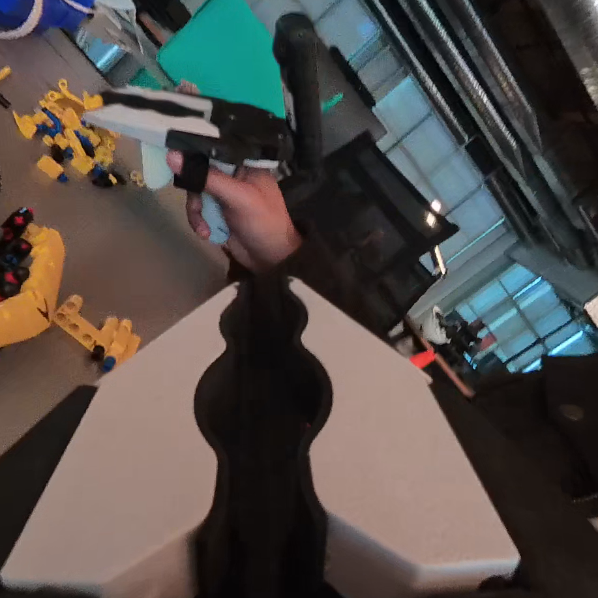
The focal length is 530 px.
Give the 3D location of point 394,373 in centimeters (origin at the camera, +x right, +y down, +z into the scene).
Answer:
(1.8, 1.5, 9.9)

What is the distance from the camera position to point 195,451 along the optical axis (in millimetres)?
79

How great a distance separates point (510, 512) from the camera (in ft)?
0.236

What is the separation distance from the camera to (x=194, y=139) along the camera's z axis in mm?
405

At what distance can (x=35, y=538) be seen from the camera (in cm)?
6.5

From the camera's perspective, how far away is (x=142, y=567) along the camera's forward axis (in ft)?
0.203

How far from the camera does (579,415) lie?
1.170ft

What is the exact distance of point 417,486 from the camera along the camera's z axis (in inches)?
2.96

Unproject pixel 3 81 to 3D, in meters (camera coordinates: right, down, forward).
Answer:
(-0.232, -0.166, 0.409)

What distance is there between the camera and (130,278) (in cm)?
35.8

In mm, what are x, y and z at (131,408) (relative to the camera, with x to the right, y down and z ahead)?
(-29, 19, 87)

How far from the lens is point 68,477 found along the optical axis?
73 mm
